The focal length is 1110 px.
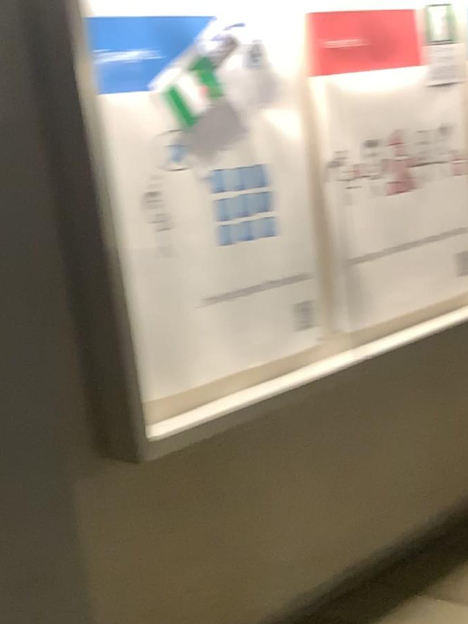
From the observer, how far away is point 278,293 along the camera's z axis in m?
3.30

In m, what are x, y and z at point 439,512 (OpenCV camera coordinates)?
(0.72, 0.70, 3.90)

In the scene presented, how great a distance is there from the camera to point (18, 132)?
2.47 meters

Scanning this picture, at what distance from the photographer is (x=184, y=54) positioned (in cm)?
277

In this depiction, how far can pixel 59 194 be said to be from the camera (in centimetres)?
262

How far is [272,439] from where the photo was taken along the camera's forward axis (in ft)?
10.8

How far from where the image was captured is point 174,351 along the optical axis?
10.1ft

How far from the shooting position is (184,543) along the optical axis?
3.06 metres

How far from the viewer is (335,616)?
134 inches

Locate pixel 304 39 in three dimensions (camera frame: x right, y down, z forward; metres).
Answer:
(0.20, -0.79, 3.24)

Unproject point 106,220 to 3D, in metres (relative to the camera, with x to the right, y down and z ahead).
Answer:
(-0.31, -0.22, 2.67)

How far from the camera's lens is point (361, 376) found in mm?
3558
